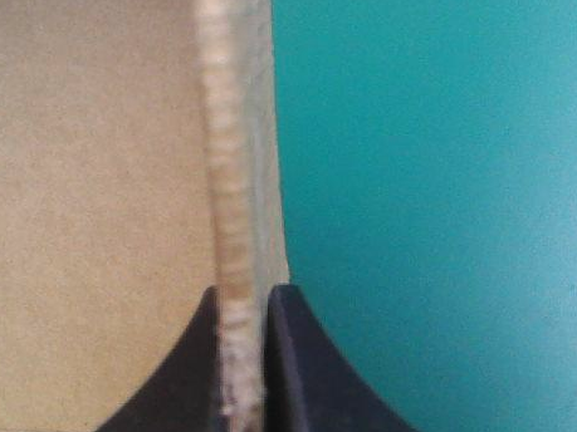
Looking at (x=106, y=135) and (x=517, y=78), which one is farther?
(x=517, y=78)

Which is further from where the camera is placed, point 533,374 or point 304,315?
point 533,374

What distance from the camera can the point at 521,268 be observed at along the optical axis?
0.343 metres

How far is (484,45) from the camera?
1.307 feet

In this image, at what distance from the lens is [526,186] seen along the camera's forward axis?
0.357 m

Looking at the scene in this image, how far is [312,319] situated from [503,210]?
27.8 centimetres

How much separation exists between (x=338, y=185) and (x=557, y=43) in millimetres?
155

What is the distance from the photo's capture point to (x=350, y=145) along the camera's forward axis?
1.357 feet

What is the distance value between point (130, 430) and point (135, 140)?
12.1cm

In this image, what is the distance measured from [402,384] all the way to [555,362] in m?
0.076

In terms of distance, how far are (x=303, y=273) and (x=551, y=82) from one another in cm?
18.5

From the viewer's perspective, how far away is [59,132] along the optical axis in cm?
18.5

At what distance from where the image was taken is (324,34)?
0.448m

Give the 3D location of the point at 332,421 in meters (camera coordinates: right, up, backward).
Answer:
(0.005, -0.024, -0.077)

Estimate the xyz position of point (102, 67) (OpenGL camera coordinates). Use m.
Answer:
(-0.054, 0.044, -0.176)

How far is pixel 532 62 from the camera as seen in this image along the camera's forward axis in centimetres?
38.1

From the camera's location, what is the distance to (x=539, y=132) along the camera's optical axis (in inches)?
14.35

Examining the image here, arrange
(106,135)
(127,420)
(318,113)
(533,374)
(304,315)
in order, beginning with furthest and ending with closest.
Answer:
(318,113)
(533,374)
(106,135)
(304,315)
(127,420)

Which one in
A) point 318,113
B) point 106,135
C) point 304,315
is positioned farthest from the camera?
point 318,113

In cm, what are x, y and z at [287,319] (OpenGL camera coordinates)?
(0.0, -1.7, -10.3)

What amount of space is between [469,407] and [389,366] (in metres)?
0.045

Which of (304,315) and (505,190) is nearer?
(304,315)

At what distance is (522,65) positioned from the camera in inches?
15.09
